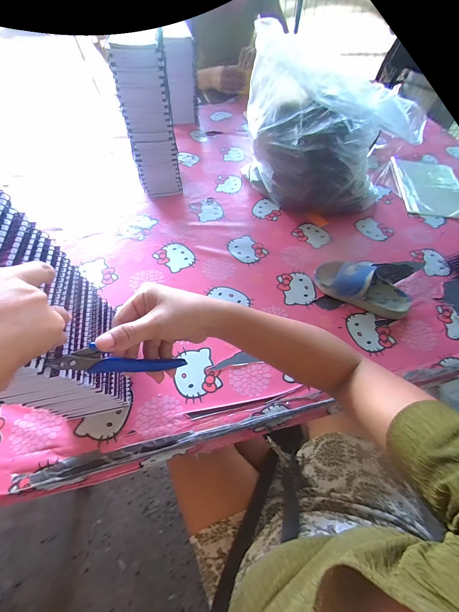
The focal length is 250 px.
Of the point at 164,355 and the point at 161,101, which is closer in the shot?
the point at 164,355

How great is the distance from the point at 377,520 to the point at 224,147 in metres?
0.950

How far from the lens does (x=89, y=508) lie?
38.60 inches

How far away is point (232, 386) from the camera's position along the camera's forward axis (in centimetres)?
40.4

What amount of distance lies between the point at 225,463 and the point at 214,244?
1.455ft

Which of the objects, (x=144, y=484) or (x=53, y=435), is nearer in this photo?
(x=53, y=435)

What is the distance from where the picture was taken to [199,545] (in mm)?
422

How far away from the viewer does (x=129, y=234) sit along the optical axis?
1.908 ft

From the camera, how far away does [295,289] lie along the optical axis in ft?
1.675

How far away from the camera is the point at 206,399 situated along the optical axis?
1.286 ft

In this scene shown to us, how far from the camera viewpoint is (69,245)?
54.9cm

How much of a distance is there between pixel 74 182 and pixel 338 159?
0.690m

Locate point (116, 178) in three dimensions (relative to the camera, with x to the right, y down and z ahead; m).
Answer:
(-0.323, -0.366, 0.725)

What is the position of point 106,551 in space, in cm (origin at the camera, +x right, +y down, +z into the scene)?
(-45.6, 90.9, 93.5)

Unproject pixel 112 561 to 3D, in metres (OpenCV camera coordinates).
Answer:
(-0.427, 0.934, 0.923)

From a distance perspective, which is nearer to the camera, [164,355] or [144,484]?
[164,355]

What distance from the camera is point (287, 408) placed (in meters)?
0.386

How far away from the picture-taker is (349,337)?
17.89 inches

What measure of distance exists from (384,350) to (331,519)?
0.273 meters

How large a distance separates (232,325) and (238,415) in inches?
6.86

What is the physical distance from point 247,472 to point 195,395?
20.3 centimetres

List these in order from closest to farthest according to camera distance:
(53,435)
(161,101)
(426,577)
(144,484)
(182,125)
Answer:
(426,577) → (53,435) → (161,101) → (182,125) → (144,484)

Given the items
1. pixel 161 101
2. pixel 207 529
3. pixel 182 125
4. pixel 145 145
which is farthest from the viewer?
pixel 182 125
